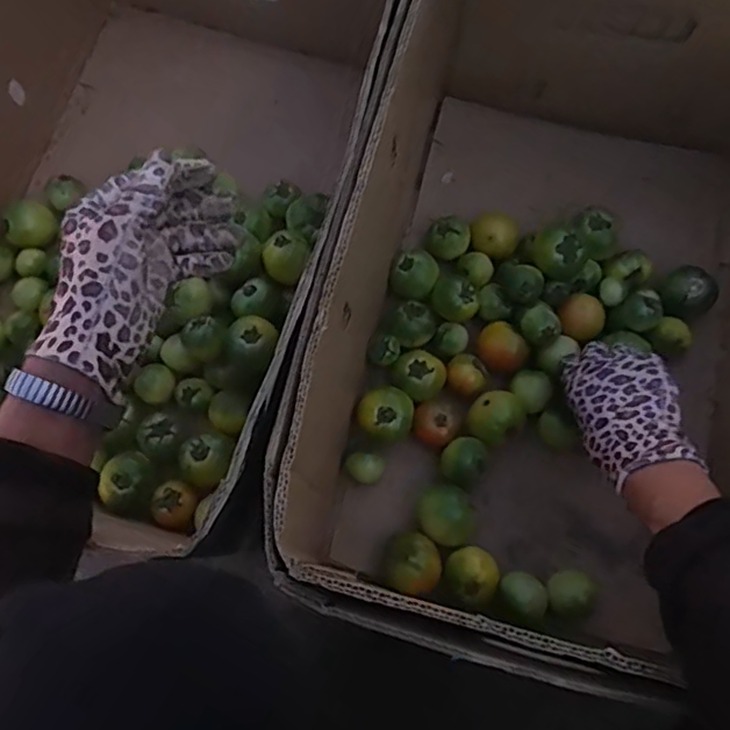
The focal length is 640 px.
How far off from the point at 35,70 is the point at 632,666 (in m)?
0.708

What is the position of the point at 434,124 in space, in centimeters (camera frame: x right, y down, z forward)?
(7.1, -24.8, 66.5)

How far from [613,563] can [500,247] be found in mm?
293

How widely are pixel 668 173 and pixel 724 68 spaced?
0.110 m

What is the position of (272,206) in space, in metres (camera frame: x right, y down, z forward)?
(-0.088, -0.151, 0.614)

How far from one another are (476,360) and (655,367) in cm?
15.3

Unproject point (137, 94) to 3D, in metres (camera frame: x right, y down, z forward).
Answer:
(-0.244, -0.290, 0.691)

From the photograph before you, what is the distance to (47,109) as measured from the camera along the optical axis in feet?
2.164

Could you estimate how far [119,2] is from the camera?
0.706 m

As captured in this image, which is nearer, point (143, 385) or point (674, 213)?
point (143, 385)

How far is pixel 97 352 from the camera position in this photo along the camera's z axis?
342mm

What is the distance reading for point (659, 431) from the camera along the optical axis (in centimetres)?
44.3

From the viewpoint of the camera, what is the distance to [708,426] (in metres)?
0.589

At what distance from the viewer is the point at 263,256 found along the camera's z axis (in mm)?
571

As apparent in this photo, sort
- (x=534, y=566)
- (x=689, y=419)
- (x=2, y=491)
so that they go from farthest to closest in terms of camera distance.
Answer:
(x=689, y=419), (x=534, y=566), (x=2, y=491)

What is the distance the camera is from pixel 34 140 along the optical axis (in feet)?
2.145

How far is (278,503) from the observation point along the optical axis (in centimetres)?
36.5

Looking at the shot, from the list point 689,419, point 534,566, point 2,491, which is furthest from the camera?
point 689,419

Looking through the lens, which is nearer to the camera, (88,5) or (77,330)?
(77,330)

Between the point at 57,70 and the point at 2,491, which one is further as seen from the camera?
the point at 57,70

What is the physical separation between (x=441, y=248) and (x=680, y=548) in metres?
0.337

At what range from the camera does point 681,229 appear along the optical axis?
62.8 cm

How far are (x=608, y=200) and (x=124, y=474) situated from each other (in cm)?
52.3
